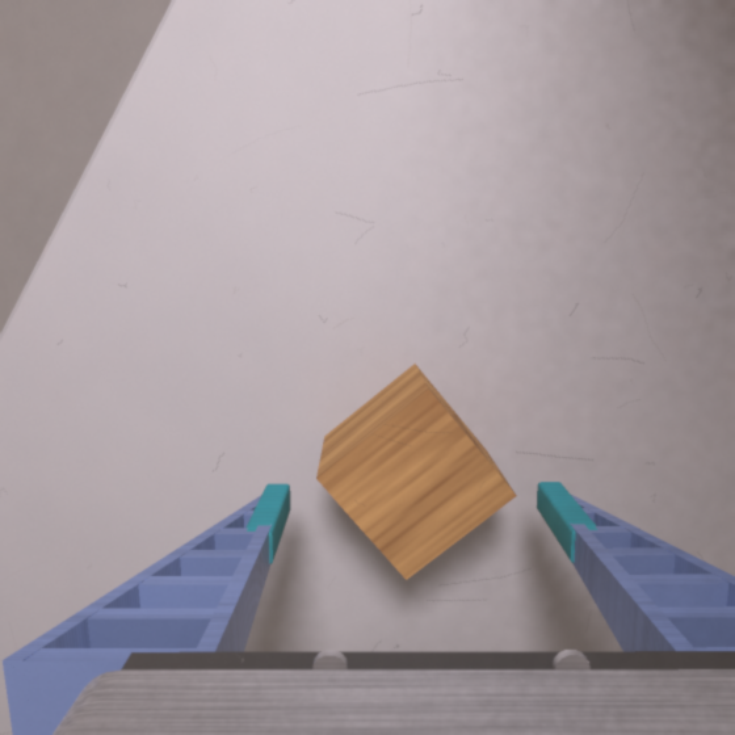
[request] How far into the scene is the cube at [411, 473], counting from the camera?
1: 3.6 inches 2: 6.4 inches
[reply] 2
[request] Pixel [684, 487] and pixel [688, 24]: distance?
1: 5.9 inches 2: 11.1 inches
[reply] 1
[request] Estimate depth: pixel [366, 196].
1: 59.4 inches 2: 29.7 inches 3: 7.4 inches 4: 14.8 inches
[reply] 3
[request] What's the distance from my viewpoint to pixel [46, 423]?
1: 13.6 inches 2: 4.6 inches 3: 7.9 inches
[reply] 3
